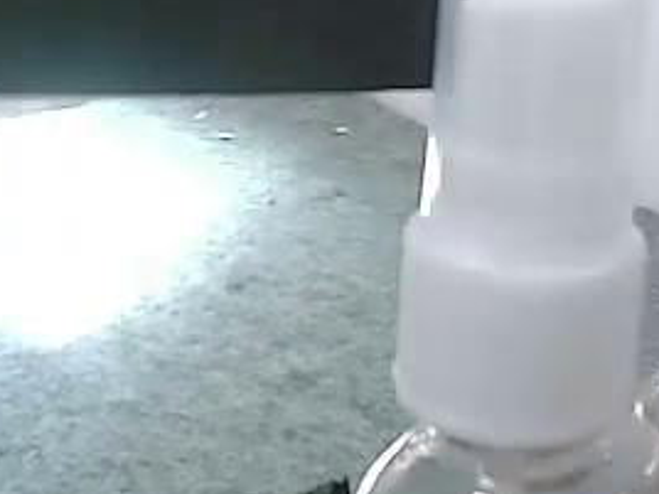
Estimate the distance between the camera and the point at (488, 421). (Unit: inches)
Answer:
4.5 inches.
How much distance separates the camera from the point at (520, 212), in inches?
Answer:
4.3 inches.
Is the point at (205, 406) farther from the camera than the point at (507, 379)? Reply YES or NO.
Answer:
YES.
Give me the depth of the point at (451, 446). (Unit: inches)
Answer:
4.7 inches.
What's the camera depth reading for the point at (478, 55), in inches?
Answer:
4.2 inches.
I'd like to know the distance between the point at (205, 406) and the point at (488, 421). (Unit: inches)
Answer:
12.8 inches.
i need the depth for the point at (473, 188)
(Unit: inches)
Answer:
4.4 inches.
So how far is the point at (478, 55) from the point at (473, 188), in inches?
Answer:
0.5 inches.
